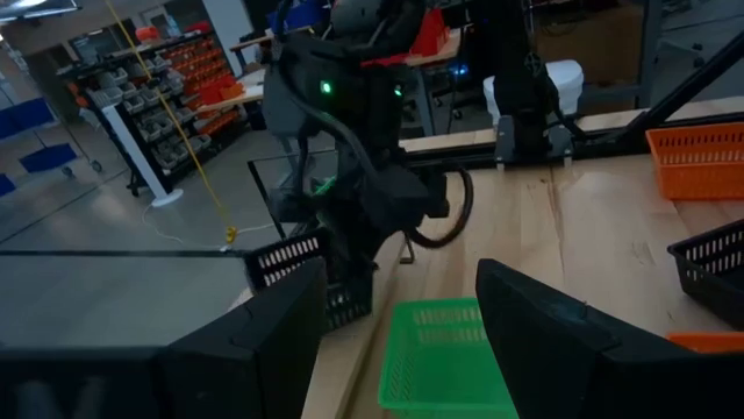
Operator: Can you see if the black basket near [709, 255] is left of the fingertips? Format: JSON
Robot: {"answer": false}
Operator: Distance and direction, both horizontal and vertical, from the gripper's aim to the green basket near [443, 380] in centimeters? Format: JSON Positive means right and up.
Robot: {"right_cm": 5.5, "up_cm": -21.8}
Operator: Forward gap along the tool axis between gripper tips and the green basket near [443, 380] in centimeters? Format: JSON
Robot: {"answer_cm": 18.8}
